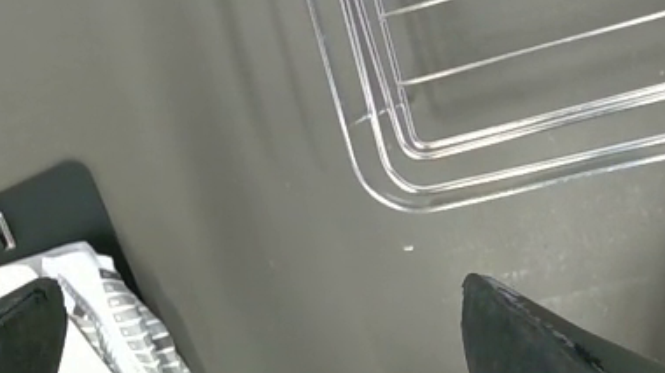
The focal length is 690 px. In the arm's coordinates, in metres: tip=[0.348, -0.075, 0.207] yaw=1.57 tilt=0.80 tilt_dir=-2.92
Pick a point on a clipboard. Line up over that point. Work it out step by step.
Clipboard: at (49, 211)
Going straight down, the gripper lands at: (354, 208)
Gap right in the picture ≈ -0.164 m
Gap up in the picture ≈ -0.004 m
Picture right, in the arm's axes = (cos(yaw), sin(yaw)) = (cos(1.57), sin(1.57)) = (0.001, 1.000)
Picture up, in the arm's axes = (-sin(yaw), cos(yaw)) = (-1.000, 0.001)
Move = gap right × picture right + gap up × picture up = -0.164 × (0.001, 1.000) + (-0.004) × (-1.000, 0.001) = (0.004, -0.164) m
Target = tip + move = (0.348, -0.075) + (0.004, -0.164) = (0.352, -0.239) m
Length of the move = √(0.004² + (-0.164)²) = 0.164 m
Lined up to begin with (within 0.02 m)? 0.164 ≥ 0.02, so no
